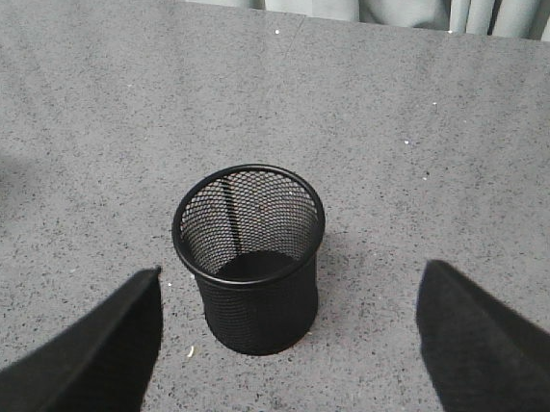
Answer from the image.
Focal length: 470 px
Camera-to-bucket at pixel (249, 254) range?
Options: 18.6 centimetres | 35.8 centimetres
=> 35.8 centimetres
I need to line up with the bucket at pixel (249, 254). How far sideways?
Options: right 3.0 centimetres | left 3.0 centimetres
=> left 3.0 centimetres
